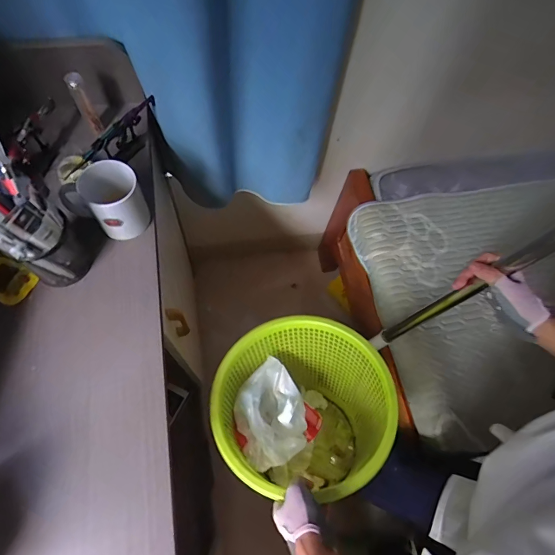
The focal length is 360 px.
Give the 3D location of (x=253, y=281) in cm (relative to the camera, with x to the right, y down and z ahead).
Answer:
(-10.5, 1.9, 157.4)

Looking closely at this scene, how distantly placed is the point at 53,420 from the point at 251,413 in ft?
0.962

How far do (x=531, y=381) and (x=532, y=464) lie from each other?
60.5 cm

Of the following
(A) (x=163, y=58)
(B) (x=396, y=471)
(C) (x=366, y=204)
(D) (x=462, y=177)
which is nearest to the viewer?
(A) (x=163, y=58)

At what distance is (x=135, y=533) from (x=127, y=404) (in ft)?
0.508

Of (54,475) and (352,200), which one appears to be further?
(352,200)

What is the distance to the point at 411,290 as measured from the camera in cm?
93.2

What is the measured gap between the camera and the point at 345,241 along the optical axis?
1200 millimetres

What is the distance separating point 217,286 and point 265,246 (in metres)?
0.336

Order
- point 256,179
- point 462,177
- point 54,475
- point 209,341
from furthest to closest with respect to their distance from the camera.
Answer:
point 209,341, point 462,177, point 256,179, point 54,475

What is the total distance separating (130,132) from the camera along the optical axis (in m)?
0.678

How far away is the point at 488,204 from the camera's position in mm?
1067

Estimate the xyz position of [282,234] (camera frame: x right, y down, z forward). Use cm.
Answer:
(1.9, -16.5, 140.2)

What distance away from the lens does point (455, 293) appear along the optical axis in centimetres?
56.2

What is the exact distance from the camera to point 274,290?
1.592 meters

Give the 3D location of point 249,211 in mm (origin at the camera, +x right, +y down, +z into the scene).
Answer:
(-101, -240, 1333)

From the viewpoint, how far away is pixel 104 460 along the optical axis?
48.0 cm

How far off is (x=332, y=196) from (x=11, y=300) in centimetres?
94.7

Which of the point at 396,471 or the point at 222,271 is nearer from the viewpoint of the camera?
the point at 396,471

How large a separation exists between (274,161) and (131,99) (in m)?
0.322

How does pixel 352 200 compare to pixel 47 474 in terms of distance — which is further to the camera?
pixel 352 200

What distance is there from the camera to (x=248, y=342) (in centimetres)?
66.8

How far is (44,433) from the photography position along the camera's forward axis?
488 millimetres
